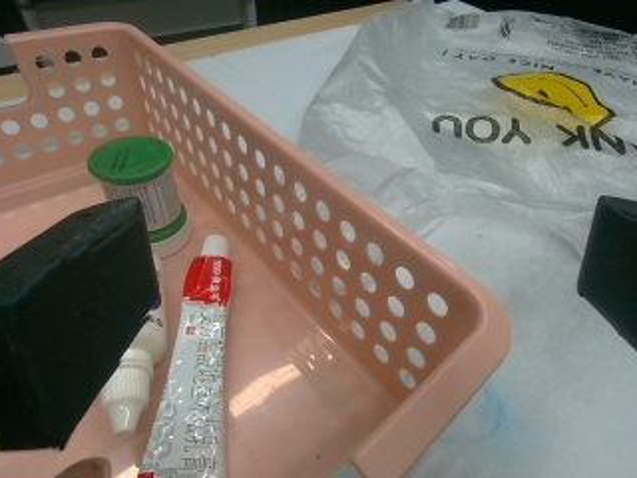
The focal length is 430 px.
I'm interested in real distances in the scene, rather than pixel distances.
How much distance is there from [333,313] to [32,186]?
215 mm

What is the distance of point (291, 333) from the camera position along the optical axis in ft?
0.69

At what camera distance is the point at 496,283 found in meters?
0.24

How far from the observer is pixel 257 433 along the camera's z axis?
17.8cm

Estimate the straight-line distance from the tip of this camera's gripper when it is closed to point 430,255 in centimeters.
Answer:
4.3

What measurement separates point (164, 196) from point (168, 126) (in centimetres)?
7.3

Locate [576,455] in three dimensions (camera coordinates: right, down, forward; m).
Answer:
(0.109, 0.092, 0.175)

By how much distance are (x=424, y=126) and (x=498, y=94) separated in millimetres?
103

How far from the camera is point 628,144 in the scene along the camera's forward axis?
1.154 feet

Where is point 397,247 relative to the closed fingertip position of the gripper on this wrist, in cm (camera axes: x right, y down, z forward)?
(1.6, 0.8, 4.2)

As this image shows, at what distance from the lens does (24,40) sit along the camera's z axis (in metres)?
0.25

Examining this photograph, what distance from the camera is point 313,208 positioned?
181 mm

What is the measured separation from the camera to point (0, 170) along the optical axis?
27.3 centimetres

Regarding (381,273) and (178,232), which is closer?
(381,273)

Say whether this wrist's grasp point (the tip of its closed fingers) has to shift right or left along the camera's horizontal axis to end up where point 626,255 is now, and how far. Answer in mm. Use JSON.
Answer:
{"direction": "right", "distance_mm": 40}

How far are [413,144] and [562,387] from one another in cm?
20.4

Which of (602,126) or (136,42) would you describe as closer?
(136,42)

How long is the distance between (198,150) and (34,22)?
4.942 ft

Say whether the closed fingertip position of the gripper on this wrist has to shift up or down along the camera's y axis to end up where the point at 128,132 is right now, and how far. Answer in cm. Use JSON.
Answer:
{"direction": "up", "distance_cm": 6.9}

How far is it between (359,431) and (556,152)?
276 millimetres

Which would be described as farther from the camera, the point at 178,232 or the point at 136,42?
the point at 136,42

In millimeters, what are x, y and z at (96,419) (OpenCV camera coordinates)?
(-90, 73, 181)

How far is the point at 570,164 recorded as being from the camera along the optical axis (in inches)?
12.83

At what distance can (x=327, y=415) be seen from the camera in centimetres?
18.4

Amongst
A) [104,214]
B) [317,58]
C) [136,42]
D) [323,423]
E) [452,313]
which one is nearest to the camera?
[104,214]

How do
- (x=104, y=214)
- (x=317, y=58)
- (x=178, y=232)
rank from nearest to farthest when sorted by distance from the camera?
(x=104, y=214) → (x=178, y=232) → (x=317, y=58)

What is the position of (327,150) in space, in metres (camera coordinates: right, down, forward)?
(0.007, -0.067, 0.330)
